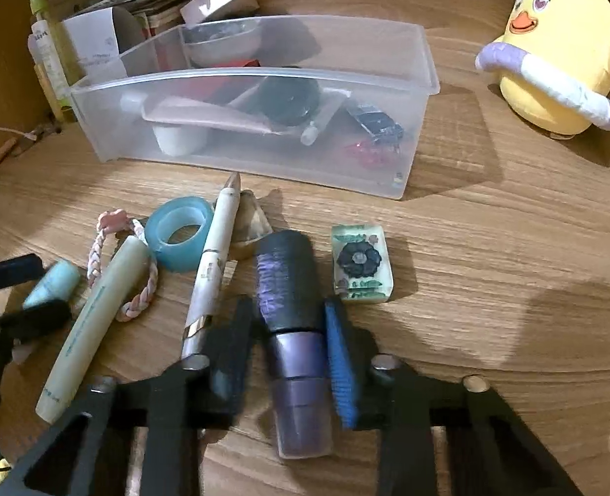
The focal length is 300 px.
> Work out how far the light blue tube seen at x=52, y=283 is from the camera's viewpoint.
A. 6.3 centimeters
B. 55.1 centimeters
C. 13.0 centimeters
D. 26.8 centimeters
C. 13.0 centimeters
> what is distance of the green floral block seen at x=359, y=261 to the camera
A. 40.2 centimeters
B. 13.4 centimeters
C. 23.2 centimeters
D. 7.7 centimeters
B. 13.4 centimeters
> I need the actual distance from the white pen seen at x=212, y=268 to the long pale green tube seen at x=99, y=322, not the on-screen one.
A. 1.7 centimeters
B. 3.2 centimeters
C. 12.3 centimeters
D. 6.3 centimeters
D. 6.3 centimeters
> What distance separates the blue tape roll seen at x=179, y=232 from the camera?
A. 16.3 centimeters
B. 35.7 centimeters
A. 16.3 centimeters
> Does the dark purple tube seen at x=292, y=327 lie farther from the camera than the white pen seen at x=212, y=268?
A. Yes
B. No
B. No
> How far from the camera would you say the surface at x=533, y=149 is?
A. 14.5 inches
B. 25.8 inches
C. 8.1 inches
C. 8.1 inches
